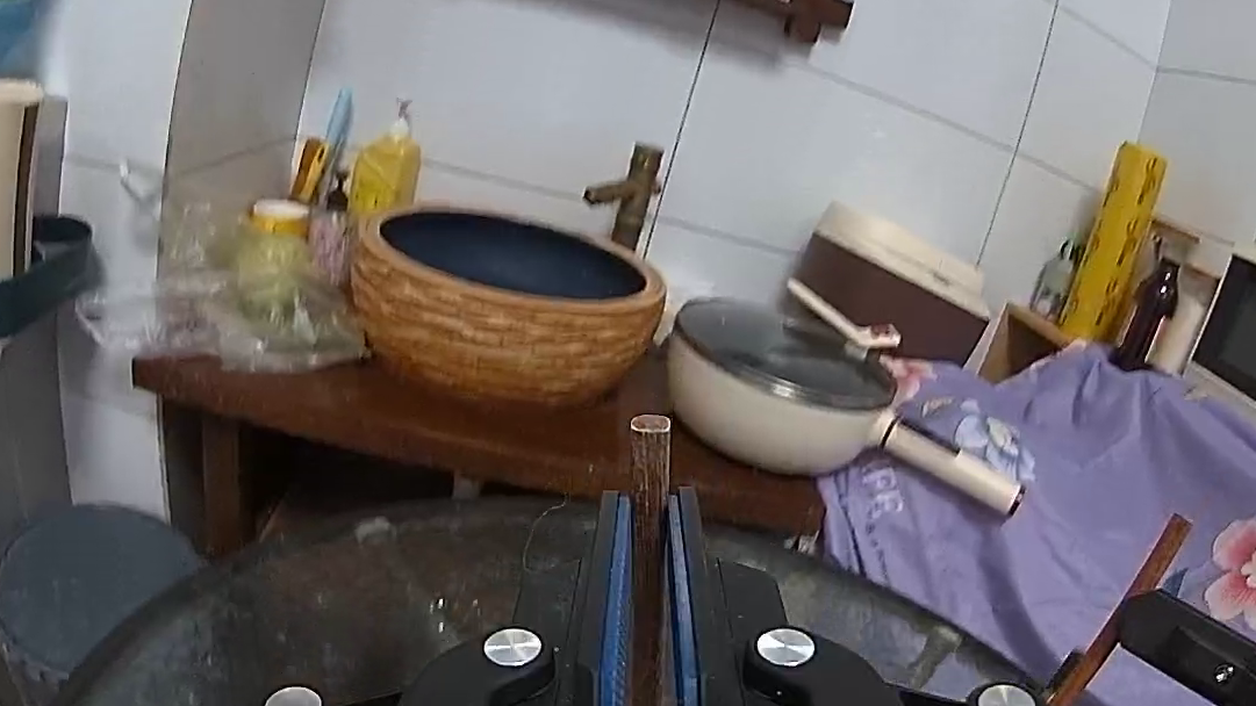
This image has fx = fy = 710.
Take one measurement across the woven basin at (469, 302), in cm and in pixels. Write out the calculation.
Actual span ≈ 34.0 cm
Edges: (351, 274), (648, 342)
Span in the image = sqrt((648 - 351)^2 + (342 - 274)^2) = 305 px
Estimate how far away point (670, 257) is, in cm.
114.1
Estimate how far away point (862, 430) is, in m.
0.769
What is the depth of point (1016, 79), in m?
1.097
